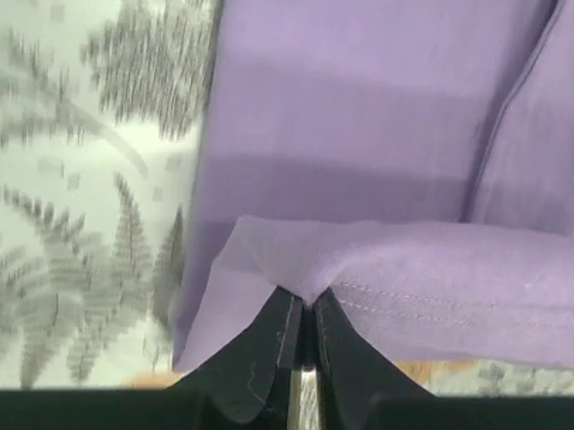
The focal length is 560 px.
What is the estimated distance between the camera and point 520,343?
0.21 m

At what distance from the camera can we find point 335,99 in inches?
8.99

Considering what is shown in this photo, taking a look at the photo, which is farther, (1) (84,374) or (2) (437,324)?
(1) (84,374)

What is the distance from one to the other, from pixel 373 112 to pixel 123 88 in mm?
102

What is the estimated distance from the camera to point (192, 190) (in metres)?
0.23

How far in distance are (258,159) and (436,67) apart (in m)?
0.09

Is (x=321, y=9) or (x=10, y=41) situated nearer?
(x=10, y=41)

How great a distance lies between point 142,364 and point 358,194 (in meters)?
0.13

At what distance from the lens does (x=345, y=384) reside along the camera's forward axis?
8.0cm

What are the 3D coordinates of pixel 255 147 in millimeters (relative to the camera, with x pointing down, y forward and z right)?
(-27, 226, -13)

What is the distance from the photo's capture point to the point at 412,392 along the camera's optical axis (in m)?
0.08

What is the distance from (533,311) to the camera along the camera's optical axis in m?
0.20

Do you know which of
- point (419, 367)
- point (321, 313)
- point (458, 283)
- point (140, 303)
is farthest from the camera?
point (419, 367)

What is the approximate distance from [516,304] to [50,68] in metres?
0.18

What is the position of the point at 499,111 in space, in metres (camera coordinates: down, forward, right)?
(-0.049, 0.258, 0.100)

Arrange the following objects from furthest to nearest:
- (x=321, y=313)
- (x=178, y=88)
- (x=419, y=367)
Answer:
(x=419, y=367) → (x=178, y=88) → (x=321, y=313)

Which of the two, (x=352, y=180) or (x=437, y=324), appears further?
(x=352, y=180)

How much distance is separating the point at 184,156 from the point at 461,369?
22.6 centimetres

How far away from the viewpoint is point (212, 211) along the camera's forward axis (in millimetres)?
232

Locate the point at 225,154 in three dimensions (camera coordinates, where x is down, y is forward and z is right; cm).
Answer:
(-2.4, 22.3, -2.4)

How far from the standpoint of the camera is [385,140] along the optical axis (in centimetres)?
24.5

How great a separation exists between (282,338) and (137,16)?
0.14 meters

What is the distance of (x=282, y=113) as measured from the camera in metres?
0.22
